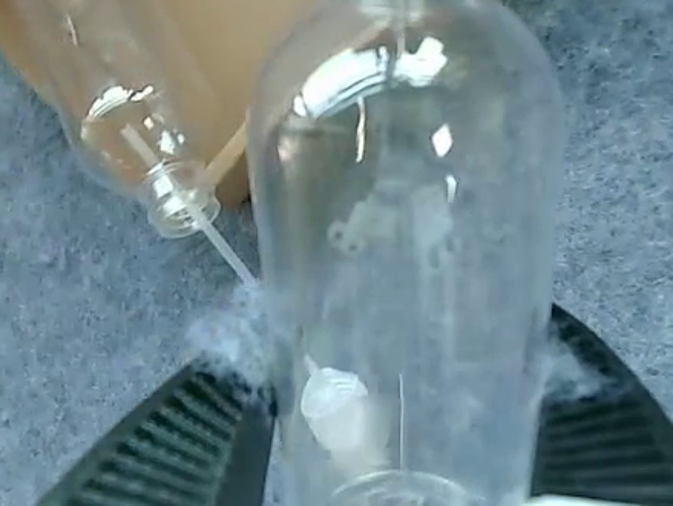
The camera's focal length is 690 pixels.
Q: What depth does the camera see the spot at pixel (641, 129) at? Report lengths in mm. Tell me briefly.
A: The depth of the spot at pixel (641, 129) is 189 millimetres.
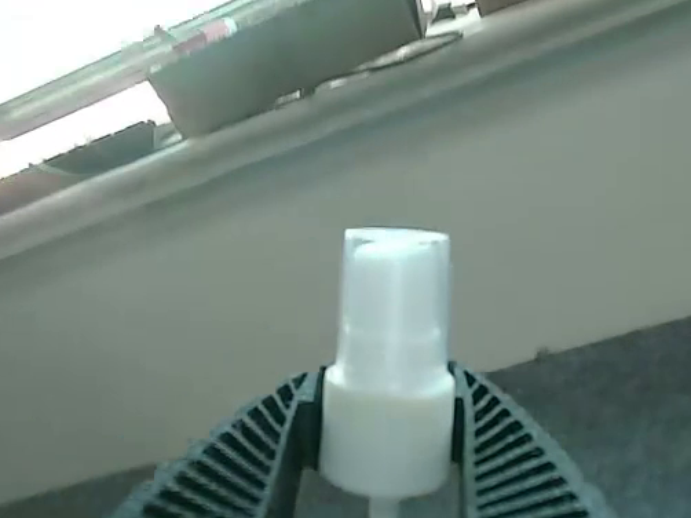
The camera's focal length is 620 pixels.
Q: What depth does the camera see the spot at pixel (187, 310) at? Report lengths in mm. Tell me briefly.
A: The depth of the spot at pixel (187, 310) is 514 millimetres.
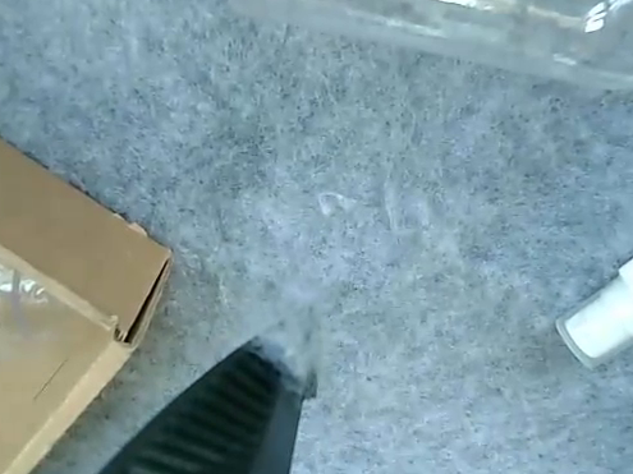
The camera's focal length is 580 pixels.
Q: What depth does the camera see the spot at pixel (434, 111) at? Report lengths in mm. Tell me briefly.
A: The depth of the spot at pixel (434, 111) is 147 millimetres.
